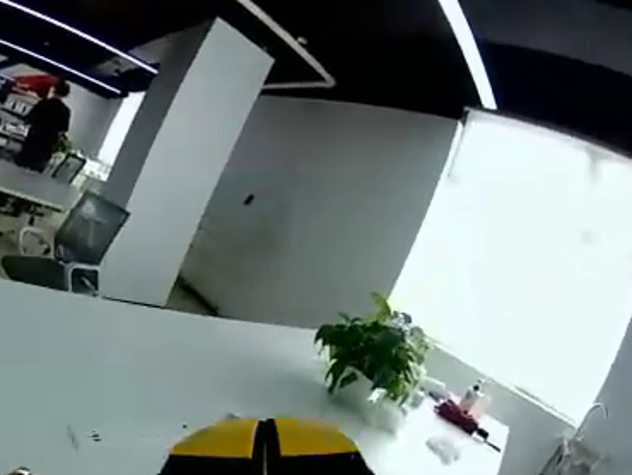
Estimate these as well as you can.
From where the picture was taken, the person near <46, 122> is about 308 centimeters away.
From where the picture was taken, point <52, 183> is about 236 centimeters away.
From where the picture was taken, the potted plant near <378, 351> is about 104 centimeters away.
From where the picture was taken, point <409, 375> is about 105 centimeters away.
From where the picture was taken, point <427, 211> is about 269 centimeters away.
From where the picture was taken, point <499, 282> is about 230 centimeters away.
